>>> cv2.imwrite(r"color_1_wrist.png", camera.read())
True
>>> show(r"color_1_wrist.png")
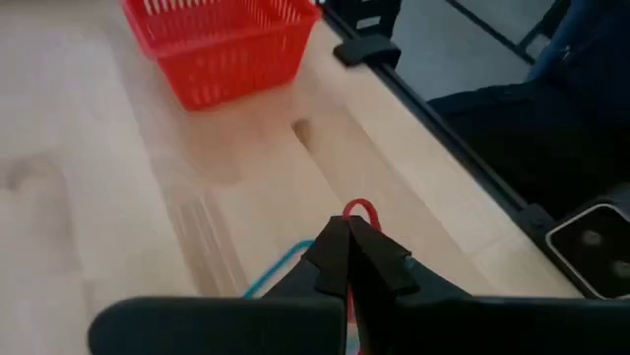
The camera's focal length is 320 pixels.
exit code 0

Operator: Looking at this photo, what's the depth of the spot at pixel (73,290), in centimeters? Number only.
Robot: 15.4
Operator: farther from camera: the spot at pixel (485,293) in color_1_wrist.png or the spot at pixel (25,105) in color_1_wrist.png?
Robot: spot at pixel (25,105) in color_1_wrist.png
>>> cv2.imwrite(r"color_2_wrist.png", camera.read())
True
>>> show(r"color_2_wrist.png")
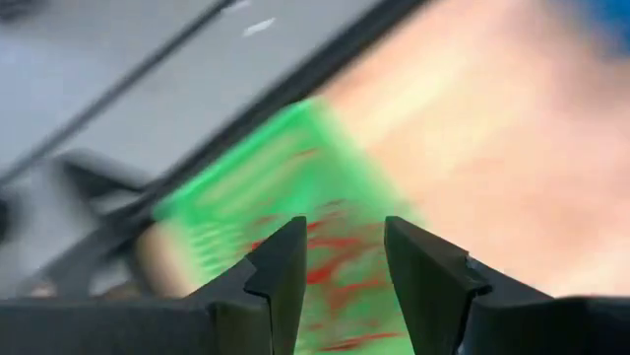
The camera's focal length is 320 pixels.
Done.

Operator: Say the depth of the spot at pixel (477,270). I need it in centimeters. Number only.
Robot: 6.8
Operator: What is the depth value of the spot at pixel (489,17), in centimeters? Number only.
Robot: 24.4
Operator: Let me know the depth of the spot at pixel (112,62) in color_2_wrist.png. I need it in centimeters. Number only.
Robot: 140.9
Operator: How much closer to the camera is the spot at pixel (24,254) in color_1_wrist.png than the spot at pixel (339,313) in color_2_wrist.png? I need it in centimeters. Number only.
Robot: 4.7
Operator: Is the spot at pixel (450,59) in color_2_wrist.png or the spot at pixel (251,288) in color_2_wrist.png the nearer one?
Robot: spot at pixel (251,288) in color_2_wrist.png
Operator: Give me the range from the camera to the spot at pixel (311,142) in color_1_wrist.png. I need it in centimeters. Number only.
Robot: 22.0
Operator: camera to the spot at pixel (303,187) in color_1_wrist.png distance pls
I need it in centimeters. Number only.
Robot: 19.9
